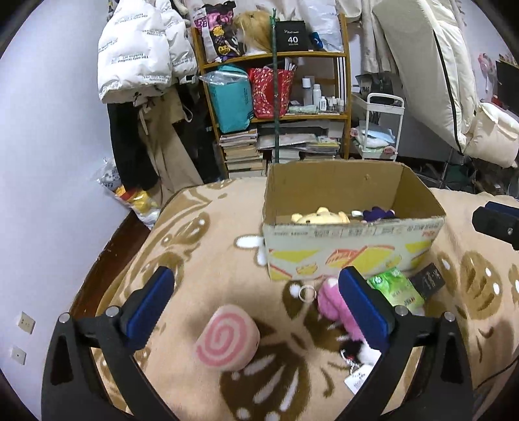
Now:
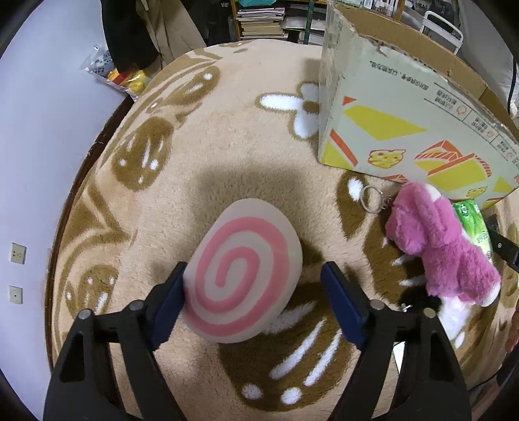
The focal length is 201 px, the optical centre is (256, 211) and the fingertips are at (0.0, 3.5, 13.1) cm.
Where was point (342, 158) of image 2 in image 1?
[282, 275]
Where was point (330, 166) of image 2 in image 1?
[278, 280]
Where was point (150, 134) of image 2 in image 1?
[168, 263]
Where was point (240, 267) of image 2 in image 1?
[225, 335]
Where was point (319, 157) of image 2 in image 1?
[270, 276]
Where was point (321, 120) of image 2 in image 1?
[266, 257]
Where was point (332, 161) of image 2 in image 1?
[277, 277]
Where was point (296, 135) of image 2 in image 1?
[258, 264]
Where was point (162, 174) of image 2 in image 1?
[180, 291]
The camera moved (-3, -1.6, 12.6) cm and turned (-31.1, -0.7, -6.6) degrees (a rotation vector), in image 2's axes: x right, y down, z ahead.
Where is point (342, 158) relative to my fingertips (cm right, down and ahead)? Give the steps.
Same point in image 1: (282, 275)
Lens distortion: too large to triangulate
Estimated depth ≈ 13.9 cm
Right of the camera ≈ 6.5 cm
Down from the camera ≈ -4.0 cm
Offset = (right, down, depth) − fingertips = (6.5, -4.0, 13.9) − (0.0, 3.5, 13.1) = (6.5, -7.5, 0.8) cm
Between the fingers? no
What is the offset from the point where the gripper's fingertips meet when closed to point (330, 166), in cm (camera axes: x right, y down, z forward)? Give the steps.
Same point in image 1: (278, 280)
Lens distortion: too large to triangulate
Estimated depth ≈ 15.4 cm
Right of the camera ≈ 6.0 cm
Down from the camera ≈ -3.7 cm
Offset = (right, down, depth) − fingertips = (6.0, -3.7, 15.4) − (0.0, 3.5, 13.1) = (6.0, -7.2, 2.3) cm
Between the fingers? no
